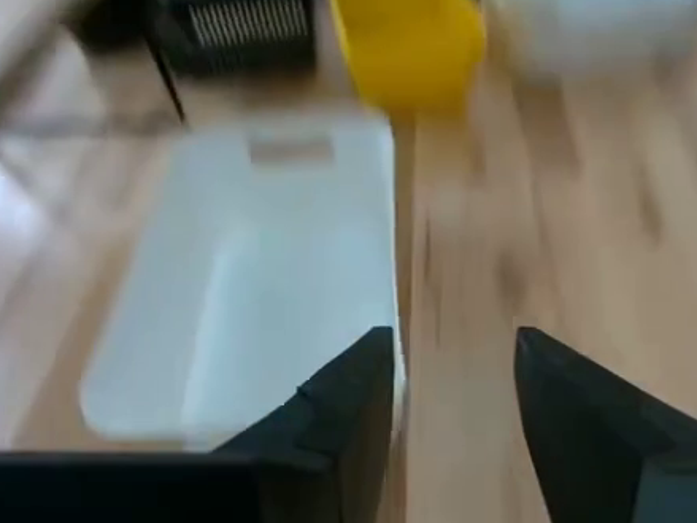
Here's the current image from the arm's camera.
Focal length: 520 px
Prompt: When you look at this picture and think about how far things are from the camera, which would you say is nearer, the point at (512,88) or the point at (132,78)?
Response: The point at (512,88)

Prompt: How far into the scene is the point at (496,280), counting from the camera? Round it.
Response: Roughly 13 inches

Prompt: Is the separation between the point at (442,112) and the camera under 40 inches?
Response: Yes

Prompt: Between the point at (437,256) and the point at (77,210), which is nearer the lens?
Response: The point at (437,256)

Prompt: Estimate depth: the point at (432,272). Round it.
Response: Roughly 14 inches

